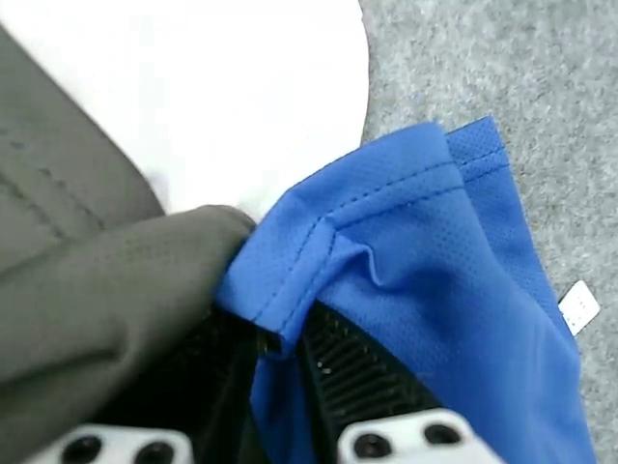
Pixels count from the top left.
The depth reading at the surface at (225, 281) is 0.11 metres.
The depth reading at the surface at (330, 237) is 0.12 metres.
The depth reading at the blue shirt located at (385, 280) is 0.13 metres.
